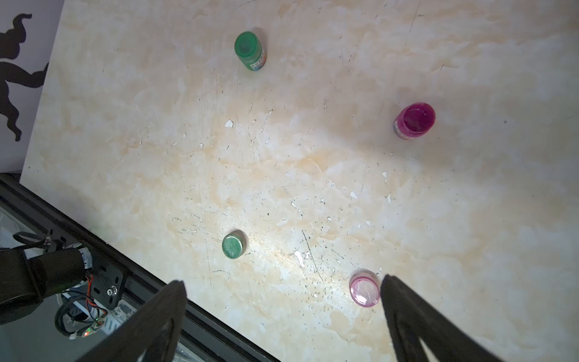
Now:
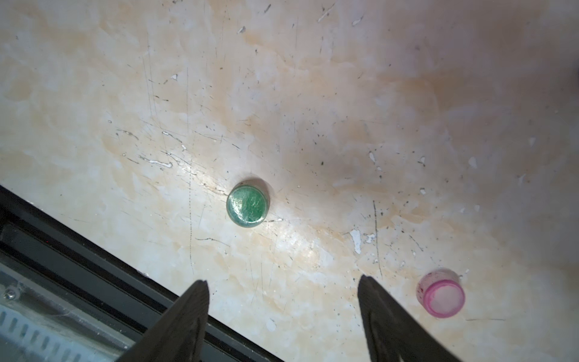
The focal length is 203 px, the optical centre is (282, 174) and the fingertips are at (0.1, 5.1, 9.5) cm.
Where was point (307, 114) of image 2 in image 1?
[254, 190]
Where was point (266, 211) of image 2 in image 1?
[243, 248]
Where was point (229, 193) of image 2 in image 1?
[224, 241]
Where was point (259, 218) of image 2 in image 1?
[239, 252]
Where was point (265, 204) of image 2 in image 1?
[240, 243]
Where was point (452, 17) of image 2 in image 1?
[312, 125]
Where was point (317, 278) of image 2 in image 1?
[282, 288]
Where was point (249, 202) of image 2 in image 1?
[232, 244]
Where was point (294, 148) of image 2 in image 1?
[252, 209]
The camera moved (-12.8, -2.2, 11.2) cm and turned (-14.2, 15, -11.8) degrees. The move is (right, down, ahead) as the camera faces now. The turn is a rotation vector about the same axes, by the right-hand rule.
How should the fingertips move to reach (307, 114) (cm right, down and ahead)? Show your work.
Same point in image 1: (254, 190)
Lens distortion: small
With the camera's turn undone = (254, 190) rotated by (14.2, -15, 11.8) degrees = (198, 126)
Disparity in x = 198 - 307 = -109 px
Pixels from centre = 198 - 282 = -84 px
Depth = (focal length · move right - pixels from centre · move ahead) / disparity = (203 · (-12.8) - (-84) · 11.2) / (-109) = (-2598.4 - (-940.8)) / (-109) = -1657.6 / (-109) = 15.2 cm
Right of the camera ≈ 1.9 cm
Down from the camera ≈ -4.2 cm
Offset = (right, down, depth) - fingertips = (1.9, -4.2, 15.2) - (0.1, 5.1, 9.5) = (1.8, -9.3, 5.7) cm
Would the fingertips close on that exact spot? no
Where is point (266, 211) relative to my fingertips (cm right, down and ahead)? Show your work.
Same point in image 1: (243, 248)
Lens distortion: small
With the camera's turn undone = (243, 248) rotated by (14.2, -15, 11.8) degrees = (177, 184)
Disparity in x = 177 - 266 = -89 px
Pixels from centre = 177 - 282 = -105 px
Depth = (focal length · move right - pixels from centre · move ahead) / disparity = (203 · (-12.8) - (-105) · 11.2) / (-89) = (-2598.4 - (-1176)) / (-89) = -1422.4 / (-89) = 16.0 cm
Right of the camera = (x - centre x) · depth / focal length = (266 - 282) · 16.0 / 203 = -1.3 cm
Down from the camera = (y - centre y) · depth / focal length = (211 - 174) · 16.0 / 203 = 2.9 cm
Offset = (right, down, depth) - fingertips = (-1.3, 2.9, 16.0) - (0.1, 5.1, 9.5) = (-1.4, -2.2, 6.5) cm
Would the fingertips close on that exact spot? no
